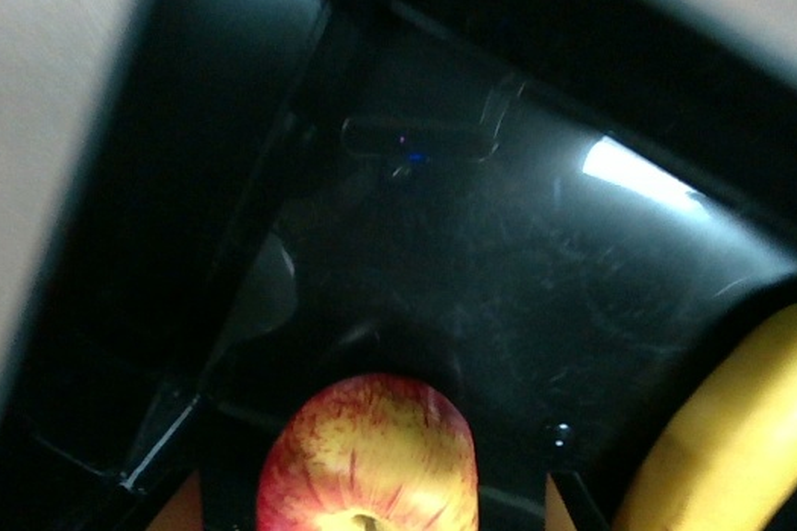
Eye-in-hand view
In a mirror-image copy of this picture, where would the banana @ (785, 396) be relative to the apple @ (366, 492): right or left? left
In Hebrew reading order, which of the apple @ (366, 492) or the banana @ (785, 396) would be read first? the banana
